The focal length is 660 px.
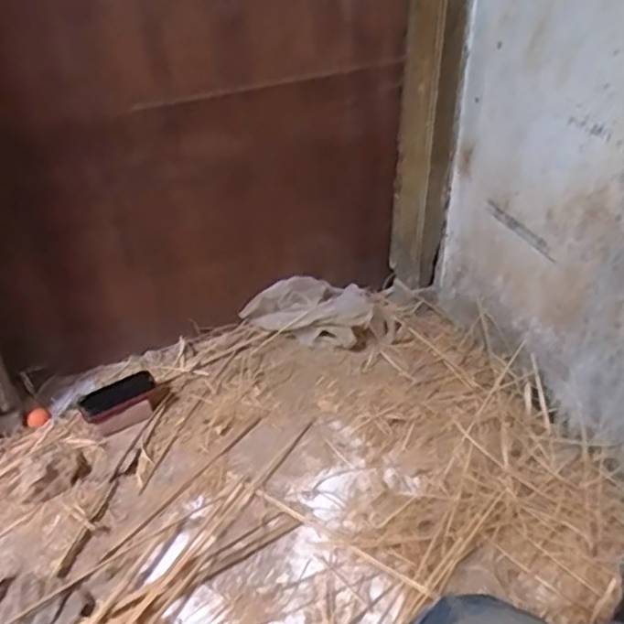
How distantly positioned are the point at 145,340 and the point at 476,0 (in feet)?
2.797

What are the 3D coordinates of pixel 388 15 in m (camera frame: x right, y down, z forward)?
(0.134, -0.520, 1.161)

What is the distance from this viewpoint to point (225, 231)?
1275 millimetres

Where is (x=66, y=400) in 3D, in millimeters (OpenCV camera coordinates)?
(-461, 166, 1244)

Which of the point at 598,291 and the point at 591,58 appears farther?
the point at 598,291

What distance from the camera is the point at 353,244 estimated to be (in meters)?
1.383

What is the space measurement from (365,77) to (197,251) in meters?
0.450

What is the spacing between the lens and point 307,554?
3.233ft

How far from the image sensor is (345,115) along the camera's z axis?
1.242 meters

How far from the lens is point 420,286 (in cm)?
140.7

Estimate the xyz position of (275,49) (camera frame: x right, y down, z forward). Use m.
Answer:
(-0.062, -0.449, 1.137)

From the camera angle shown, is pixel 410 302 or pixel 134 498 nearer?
pixel 134 498

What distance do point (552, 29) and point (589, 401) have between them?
0.573 meters

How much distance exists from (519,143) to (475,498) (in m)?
0.569

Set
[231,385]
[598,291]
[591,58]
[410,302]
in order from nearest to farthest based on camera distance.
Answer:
1. [591,58]
2. [598,291]
3. [231,385]
4. [410,302]

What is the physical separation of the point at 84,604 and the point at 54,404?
1.395 ft

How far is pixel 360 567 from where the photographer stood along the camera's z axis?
965 millimetres

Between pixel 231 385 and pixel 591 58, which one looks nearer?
pixel 591 58

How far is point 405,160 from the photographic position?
1289 millimetres

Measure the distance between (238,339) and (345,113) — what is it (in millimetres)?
493

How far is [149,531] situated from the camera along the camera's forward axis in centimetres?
101.7

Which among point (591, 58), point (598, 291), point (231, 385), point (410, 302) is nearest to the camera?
point (591, 58)

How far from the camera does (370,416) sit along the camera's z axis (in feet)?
3.884
